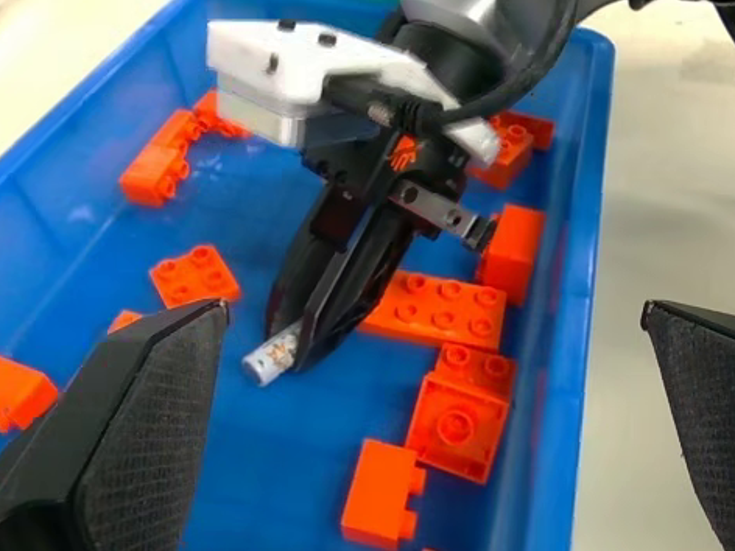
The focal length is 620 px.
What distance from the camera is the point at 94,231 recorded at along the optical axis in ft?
0.96

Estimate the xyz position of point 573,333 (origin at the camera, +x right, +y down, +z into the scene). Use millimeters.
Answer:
(61, 17, 180)

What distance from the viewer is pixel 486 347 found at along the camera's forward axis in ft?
0.78

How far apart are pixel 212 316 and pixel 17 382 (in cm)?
17.2

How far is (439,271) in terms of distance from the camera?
27.4cm

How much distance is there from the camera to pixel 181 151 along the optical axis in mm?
323

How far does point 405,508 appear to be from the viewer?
0.20 meters

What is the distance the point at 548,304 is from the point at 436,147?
0.07 m

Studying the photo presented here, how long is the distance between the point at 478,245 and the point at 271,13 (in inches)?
8.13

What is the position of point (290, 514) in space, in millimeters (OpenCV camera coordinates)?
(-26, 81, 208)

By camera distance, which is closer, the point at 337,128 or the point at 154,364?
the point at 154,364

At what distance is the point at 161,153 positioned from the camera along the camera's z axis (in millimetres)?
312

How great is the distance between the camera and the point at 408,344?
0.25 meters

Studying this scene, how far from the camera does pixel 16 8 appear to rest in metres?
0.47

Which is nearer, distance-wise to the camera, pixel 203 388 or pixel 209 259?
pixel 203 388

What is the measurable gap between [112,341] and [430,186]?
0.15 m
